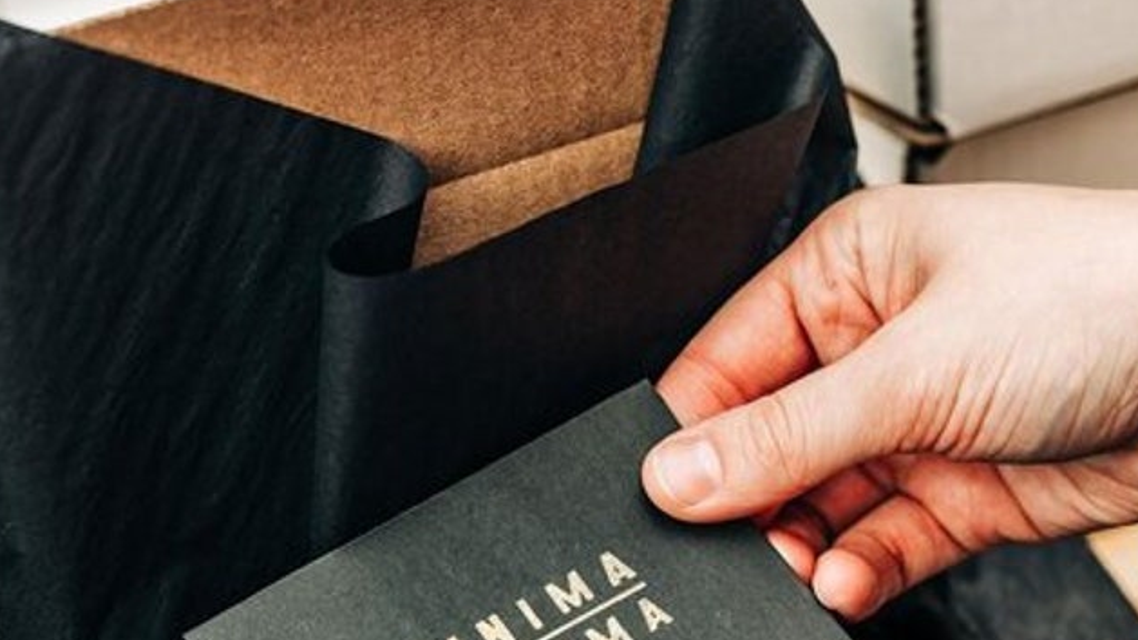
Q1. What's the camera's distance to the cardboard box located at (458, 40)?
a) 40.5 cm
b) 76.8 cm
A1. b

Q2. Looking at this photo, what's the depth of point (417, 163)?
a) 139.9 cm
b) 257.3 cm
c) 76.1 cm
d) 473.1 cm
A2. c

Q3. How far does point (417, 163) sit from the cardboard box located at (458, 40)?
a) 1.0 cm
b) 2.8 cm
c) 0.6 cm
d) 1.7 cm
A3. b

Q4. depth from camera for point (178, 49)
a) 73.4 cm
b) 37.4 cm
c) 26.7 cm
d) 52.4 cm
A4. a

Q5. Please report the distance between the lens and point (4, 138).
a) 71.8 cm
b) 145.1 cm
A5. a

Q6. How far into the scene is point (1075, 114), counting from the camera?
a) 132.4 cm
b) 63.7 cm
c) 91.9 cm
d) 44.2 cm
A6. c

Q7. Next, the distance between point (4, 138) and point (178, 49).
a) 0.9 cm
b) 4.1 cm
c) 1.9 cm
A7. b

